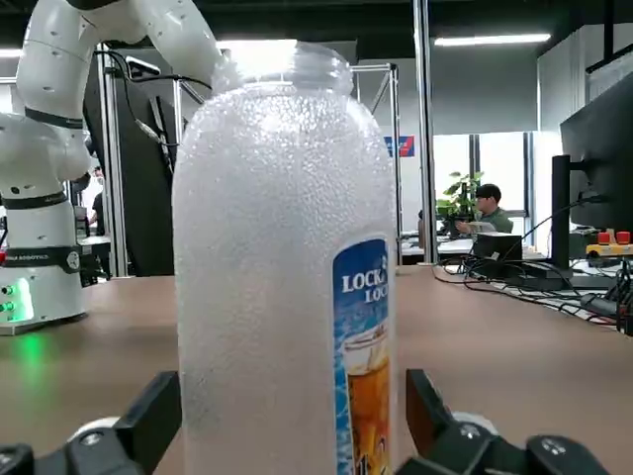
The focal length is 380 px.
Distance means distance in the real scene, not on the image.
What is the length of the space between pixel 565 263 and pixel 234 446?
43.84 inches

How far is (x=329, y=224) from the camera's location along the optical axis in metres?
0.121

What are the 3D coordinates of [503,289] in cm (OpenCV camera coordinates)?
(44.7, 12.1, 91.5)

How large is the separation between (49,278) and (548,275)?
3.544 feet

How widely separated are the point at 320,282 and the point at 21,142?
0.759 metres

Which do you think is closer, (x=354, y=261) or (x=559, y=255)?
(x=354, y=261)

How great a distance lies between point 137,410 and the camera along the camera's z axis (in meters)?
0.112

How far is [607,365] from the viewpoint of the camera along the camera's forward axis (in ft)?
1.456

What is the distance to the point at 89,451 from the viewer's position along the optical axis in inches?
3.57

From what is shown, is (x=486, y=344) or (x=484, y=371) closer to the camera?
(x=484, y=371)

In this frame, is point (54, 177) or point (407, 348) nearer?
point (407, 348)

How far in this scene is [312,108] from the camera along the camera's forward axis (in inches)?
4.91

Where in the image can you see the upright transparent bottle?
[268, 287]

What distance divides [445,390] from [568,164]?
2.879 feet

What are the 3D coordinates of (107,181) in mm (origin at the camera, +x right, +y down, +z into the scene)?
(-736, -201, 1330)

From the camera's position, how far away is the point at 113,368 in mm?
490

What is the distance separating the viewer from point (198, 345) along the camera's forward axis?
0.130 m

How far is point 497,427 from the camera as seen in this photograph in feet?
1.061
